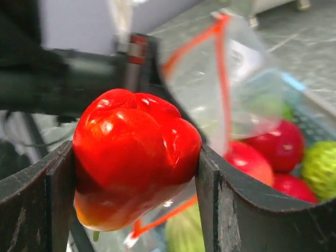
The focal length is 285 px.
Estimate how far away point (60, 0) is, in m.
0.61
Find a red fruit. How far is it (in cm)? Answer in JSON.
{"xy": [130, 156], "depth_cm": 11.6}
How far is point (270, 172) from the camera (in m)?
0.31
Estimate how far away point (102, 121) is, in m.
0.12
